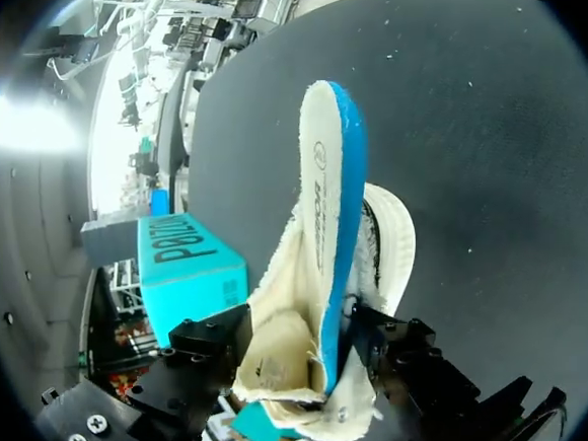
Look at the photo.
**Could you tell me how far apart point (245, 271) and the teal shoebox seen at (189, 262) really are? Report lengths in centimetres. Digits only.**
8.5

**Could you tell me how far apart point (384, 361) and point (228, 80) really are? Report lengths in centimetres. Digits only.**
45.2

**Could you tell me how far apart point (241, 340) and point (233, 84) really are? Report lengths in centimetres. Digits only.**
38.5

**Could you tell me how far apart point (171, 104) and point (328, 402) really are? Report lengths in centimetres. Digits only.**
154.2

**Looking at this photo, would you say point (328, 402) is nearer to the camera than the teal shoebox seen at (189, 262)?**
yes

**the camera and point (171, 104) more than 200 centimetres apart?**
no

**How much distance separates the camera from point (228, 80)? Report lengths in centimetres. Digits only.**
33.5

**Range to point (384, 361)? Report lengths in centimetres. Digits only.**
6.2

